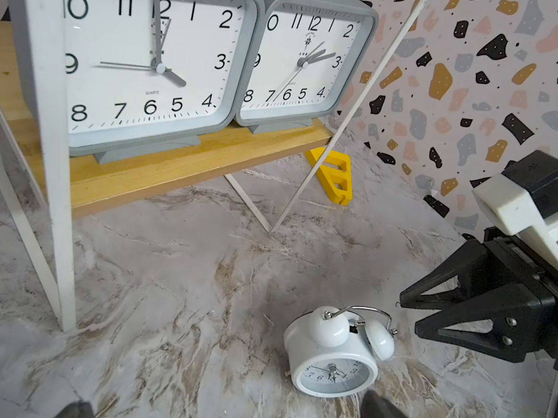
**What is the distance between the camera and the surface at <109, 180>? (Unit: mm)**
198 millimeters

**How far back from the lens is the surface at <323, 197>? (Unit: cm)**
57.9 centimeters

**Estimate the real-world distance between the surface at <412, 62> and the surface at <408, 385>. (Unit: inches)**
23.1 inches

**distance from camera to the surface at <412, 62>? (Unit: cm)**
74.0 centimeters

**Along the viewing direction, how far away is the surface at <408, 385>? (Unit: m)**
0.416 meters

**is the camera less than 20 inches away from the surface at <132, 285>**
yes

